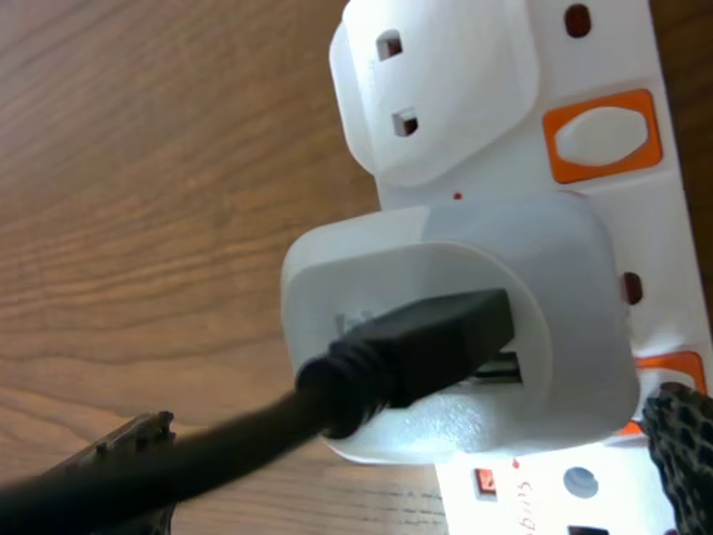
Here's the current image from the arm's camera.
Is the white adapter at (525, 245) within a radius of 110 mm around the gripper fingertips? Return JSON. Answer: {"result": true}
